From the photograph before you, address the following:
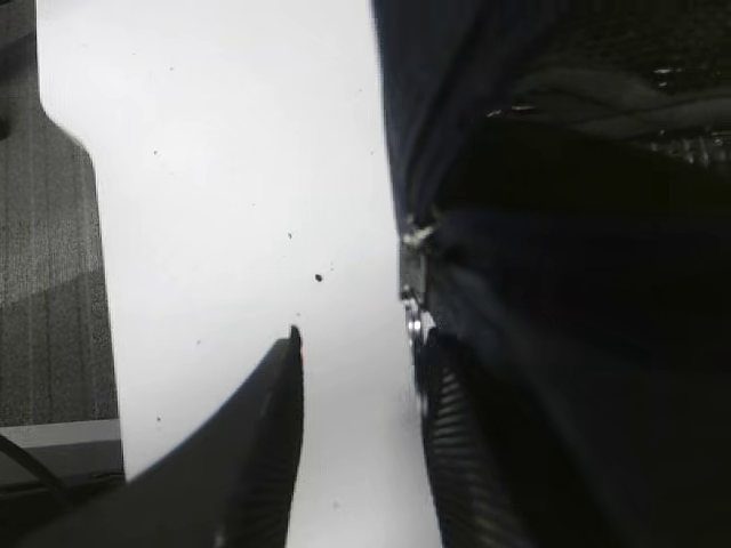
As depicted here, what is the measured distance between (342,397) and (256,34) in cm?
19.6

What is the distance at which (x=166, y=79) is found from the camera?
29.0cm

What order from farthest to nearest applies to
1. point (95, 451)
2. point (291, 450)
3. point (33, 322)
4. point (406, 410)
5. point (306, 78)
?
1. point (33, 322)
2. point (95, 451)
3. point (306, 78)
4. point (406, 410)
5. point (291, 450)

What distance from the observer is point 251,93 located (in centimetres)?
27.3

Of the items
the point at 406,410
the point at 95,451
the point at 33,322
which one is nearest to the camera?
the point at 406,410

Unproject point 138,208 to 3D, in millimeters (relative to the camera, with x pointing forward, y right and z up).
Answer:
(254, -103, 20)

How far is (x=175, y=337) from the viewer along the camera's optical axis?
0.220 m

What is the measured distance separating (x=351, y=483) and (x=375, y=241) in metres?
0.089

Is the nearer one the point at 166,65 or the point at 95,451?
the point at 166,65

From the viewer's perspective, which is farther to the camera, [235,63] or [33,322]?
[33,322]

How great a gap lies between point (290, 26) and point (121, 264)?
0.146 metres

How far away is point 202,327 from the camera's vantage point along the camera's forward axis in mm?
219

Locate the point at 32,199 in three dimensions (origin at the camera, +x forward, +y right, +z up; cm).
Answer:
(125.8, -74.7, 11.9)

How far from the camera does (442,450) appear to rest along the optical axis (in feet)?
0.337

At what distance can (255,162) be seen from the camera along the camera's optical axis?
25.3 centimetres

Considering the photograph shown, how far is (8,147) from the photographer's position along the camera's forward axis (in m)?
1.356

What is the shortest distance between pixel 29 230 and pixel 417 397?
4.190 feet

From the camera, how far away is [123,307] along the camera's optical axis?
0.756 ft

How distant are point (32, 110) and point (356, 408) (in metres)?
1.519

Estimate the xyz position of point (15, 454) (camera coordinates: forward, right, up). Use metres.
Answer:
(0.260, -0.163, -0.093)

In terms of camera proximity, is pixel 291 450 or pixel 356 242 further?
pixel 356 242

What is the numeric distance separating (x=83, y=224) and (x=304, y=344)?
3.749 feet

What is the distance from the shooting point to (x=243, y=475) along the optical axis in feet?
0.229
